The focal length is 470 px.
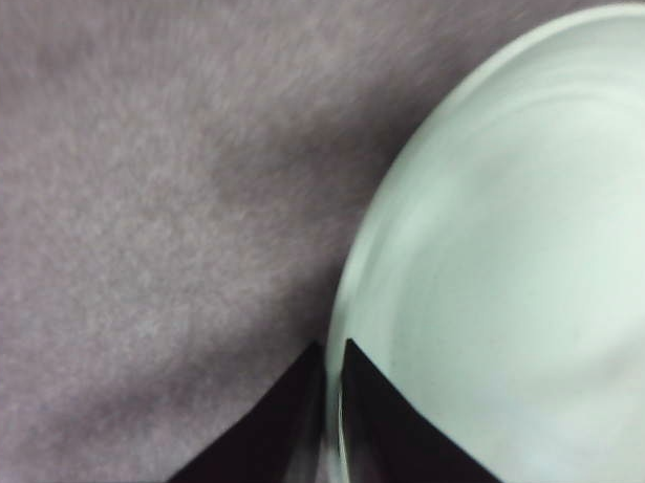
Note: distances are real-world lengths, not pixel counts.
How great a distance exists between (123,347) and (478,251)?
4.27 inches

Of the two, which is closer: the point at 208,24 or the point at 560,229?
the point at 208,24

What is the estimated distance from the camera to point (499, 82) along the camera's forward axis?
0.134 m

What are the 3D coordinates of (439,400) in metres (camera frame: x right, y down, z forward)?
(0.037, 0.050, 0.150)

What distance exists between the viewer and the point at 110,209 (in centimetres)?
12.8

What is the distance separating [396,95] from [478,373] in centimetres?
9.2

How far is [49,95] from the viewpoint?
0.397 ft

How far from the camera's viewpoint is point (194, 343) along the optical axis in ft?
0.453

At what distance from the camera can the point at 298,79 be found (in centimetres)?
13.4

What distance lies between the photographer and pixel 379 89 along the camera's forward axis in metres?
0.140

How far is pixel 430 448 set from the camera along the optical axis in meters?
0.075

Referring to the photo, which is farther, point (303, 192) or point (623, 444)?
point (623, 444)

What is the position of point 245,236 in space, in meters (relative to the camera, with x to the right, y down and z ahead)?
(-0.022, -0.002, 0.136)

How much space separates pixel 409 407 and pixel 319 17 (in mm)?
106

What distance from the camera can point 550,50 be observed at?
13.5cm

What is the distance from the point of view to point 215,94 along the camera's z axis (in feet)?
0.428

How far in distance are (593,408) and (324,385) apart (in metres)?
0.116

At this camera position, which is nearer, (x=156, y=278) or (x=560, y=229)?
(x=156, y=278)

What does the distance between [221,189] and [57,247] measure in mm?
45

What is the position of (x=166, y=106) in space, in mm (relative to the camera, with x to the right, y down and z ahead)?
(-42, -36, 128)
